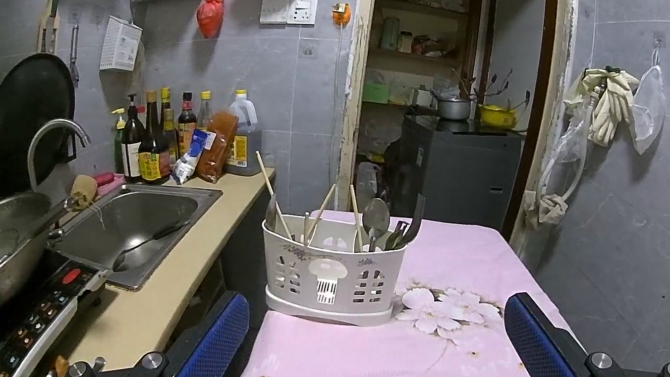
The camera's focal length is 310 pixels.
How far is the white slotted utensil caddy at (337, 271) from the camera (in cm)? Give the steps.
True size ≈ 17.4 cm
Edge pixels: (265, 259), (396, 281)
Apparent size = √((396 - 265)² + (281 - 259)²) = 133 px
Depth = focal length × true size / apparent size = 310 × 17.4 / 133 = 40.6 cm
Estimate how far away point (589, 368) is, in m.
0.061
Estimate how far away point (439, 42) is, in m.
2.002
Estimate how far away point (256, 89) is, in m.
0.856
